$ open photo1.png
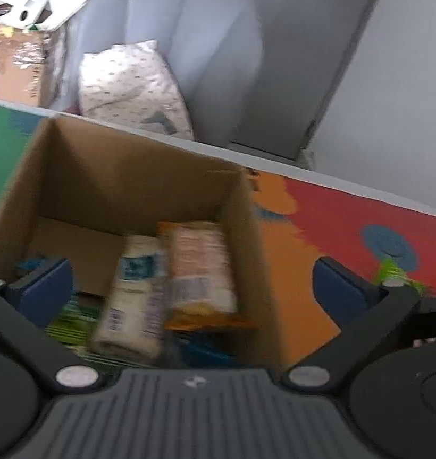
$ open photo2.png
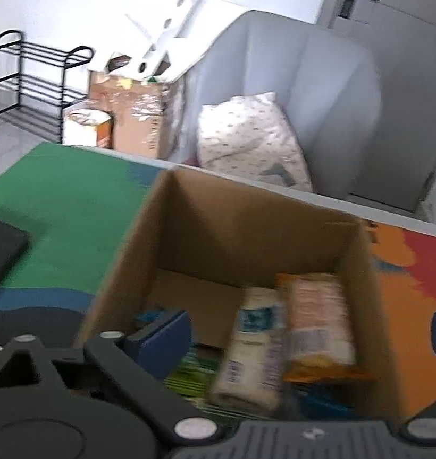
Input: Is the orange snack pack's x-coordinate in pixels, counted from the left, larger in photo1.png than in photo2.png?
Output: no
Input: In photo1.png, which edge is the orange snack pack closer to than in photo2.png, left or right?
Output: left
